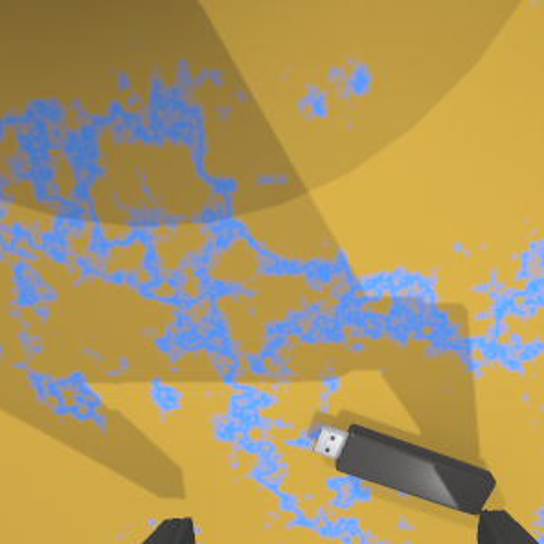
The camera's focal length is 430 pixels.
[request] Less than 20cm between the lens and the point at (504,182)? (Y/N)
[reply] Y.
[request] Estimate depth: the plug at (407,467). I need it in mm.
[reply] Approx. 97mm.
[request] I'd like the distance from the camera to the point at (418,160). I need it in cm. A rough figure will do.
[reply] Approx. 10cm.
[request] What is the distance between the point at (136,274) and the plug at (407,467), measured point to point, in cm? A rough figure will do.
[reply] Approx. 8cm.
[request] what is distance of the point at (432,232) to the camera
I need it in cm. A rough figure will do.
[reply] Approx. 10cm.
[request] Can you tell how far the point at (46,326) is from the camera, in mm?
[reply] Approx. 114mm.
